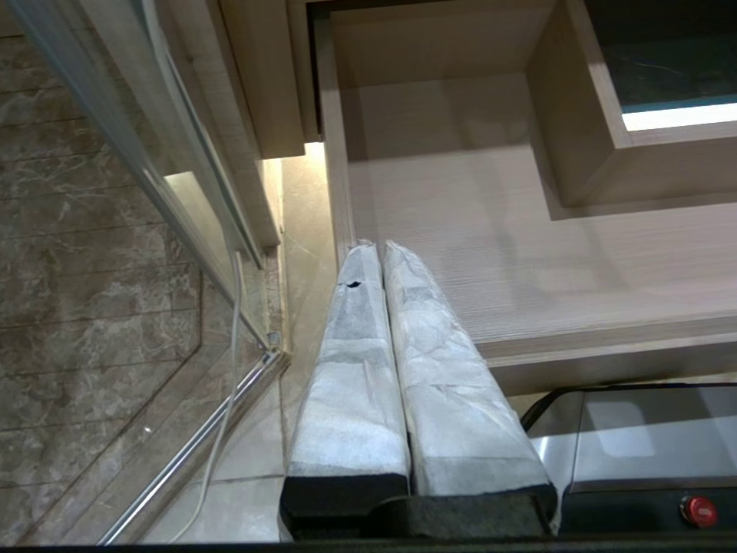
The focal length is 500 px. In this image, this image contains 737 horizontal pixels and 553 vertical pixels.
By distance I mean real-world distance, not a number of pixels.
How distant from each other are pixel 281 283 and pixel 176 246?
19.2cm

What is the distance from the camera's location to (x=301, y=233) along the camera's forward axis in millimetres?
839

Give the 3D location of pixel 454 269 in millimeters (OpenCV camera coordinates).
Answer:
(92, -7, 554)

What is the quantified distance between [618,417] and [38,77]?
3.504 ft

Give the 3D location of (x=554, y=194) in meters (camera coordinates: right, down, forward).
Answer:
(0.214, -0.095, 0.589)

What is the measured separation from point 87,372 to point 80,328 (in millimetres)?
73

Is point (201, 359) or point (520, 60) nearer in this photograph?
point (520, 60)

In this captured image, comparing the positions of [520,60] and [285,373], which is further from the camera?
[285,373]

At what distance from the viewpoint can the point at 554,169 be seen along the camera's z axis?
591 millimetres

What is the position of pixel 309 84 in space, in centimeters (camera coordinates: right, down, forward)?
(-6.7, -21.3, 55.0)

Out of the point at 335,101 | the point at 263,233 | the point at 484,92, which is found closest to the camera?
the point at 335,101

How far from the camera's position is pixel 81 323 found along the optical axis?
0.74 m

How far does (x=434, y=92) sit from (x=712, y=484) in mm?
520

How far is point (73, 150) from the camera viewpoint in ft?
2.81

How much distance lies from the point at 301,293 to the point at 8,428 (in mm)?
473

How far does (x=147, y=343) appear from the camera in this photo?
0.74 meters

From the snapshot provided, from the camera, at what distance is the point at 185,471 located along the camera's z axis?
672 millimetres

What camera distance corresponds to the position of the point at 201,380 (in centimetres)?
72.3

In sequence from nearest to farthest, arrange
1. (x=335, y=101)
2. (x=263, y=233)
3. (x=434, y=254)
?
1. (x=335, y=101)
2. (x=434, y=254)
3. (x=263, y=233)

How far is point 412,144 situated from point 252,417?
45.0 cm

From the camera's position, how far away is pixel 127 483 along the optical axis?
2.166ft

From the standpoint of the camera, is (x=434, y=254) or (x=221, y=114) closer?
(x=221, y=114)

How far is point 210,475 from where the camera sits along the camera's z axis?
68.8cm
